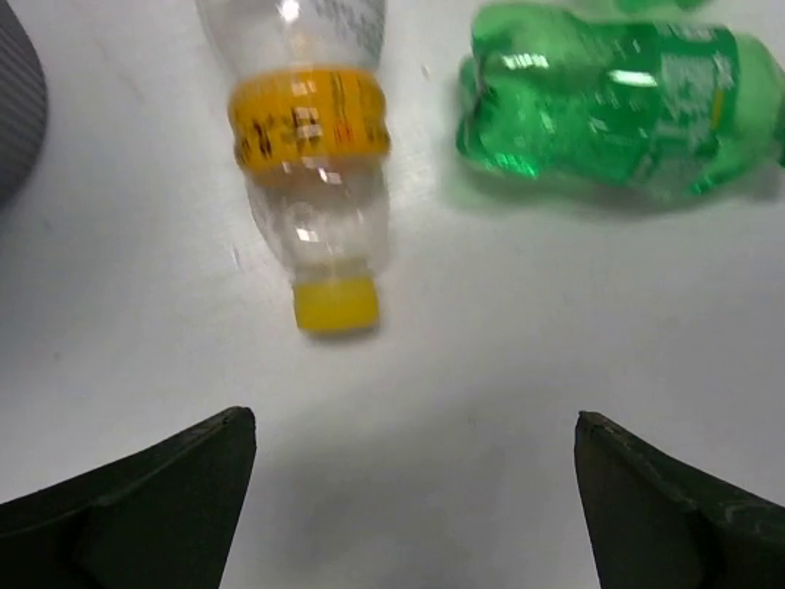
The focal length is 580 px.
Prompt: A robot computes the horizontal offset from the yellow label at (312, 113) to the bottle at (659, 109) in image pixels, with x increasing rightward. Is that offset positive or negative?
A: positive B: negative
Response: A

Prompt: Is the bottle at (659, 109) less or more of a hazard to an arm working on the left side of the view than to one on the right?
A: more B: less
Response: B

